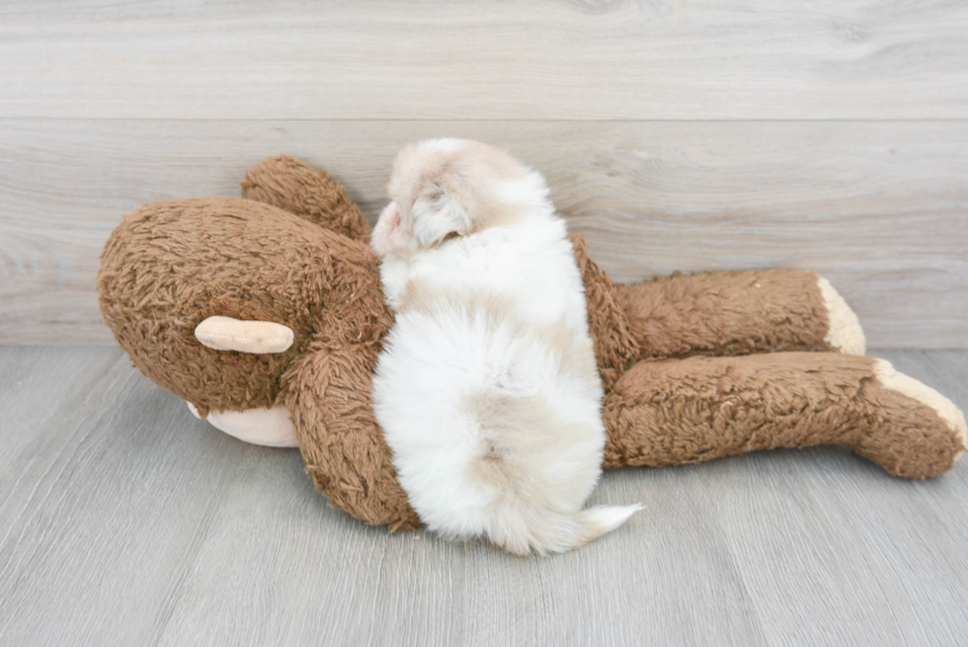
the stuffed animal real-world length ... 48.8 cm
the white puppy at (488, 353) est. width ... 11.1 cm
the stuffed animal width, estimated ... 18.2 cm
